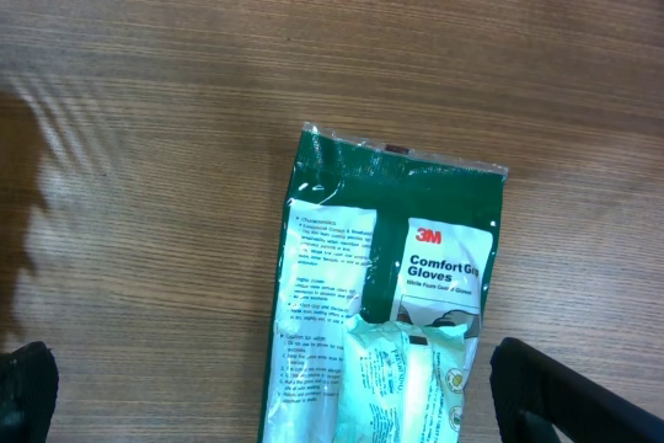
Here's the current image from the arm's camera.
Q1. How far do the arm's fingertips sit from the green plastic glove package at <394, 208>, in inches? Just the number.
A1. 6.3

